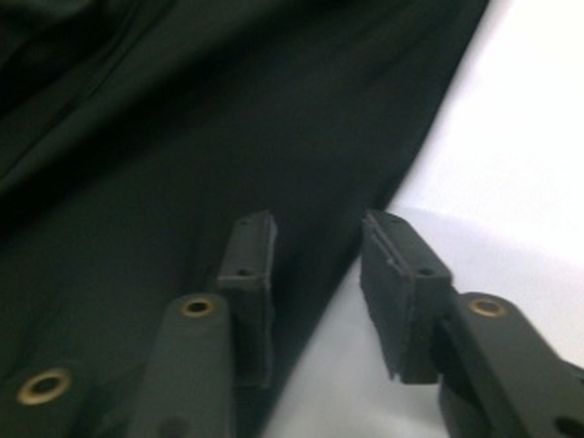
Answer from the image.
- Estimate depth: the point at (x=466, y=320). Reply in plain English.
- In this image, the depth of the point at (x=466, y=320) is roughly 6.5cm.
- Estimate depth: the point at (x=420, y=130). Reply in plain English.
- In this image, the depth of the point at (x=420, y=130) is roughly 15.5cm.
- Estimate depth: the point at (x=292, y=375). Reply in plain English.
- In this image, the depth of the point at (x=292, y=375) is roughly 11.4cm.
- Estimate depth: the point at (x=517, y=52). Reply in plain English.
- In this image, the depth of the point at (x=517, y=52) is roughly 16.8cm.
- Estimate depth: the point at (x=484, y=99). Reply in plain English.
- In this image, the depth of the point at (x=484, y=99) is roughly 16.2cm.
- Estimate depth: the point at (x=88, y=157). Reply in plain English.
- In this image, the depth of the point at (x=88, y=157) is roughly 16.3cm.
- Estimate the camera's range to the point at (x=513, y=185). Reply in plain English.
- The point at (x=513, y=185) sits 14.6cm from the camera.
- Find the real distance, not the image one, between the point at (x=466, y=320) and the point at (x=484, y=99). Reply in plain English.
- A straight line from the point at (x=466, y=320) to the point at (x=484, y=99) would be 12.7cm long.
